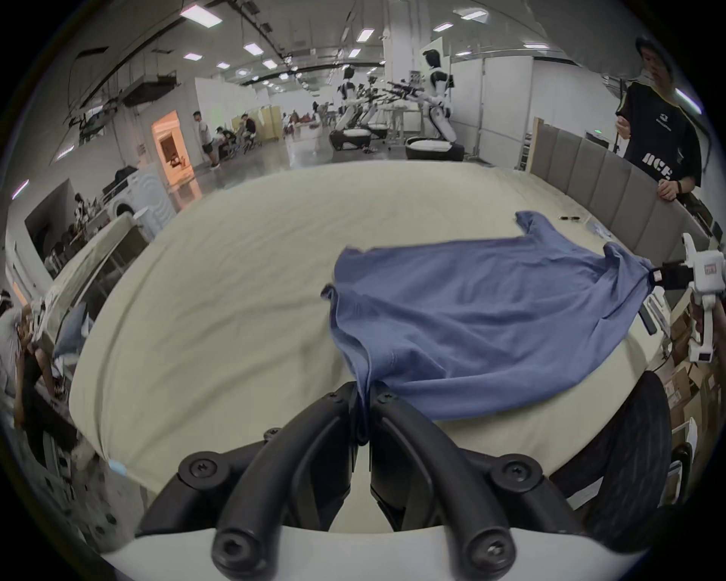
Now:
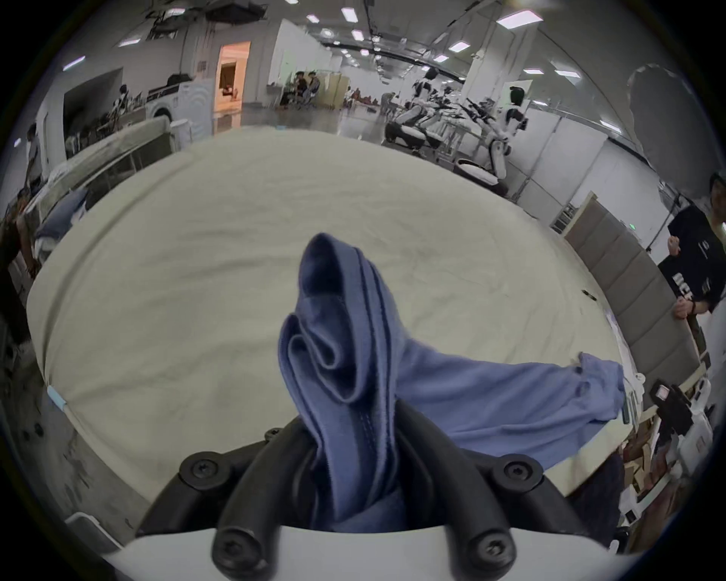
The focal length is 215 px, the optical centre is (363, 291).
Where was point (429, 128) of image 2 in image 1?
[370, 121]
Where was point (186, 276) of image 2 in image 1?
[188, 346]
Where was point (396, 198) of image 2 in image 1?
[334, 215]
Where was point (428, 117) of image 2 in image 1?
[365, 112]
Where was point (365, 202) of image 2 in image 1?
[305, 232]
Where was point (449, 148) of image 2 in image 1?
[397, 132]
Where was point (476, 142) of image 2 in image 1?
[419, 116]
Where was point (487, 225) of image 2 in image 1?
[430, 199]
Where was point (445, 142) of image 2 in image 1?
[390, 128]
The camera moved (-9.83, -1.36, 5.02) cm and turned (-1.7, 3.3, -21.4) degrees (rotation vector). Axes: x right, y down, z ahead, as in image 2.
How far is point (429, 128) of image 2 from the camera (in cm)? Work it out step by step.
In image 1: (370, 121)
Lens distortion: too large to triangulate
Depth by eye ≈ 380.6 cm
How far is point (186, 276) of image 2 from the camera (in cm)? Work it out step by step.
In image 1: (188, 346)
Lens distortion: too large to triangulate
Depth by eye ≈ 19.9 cm
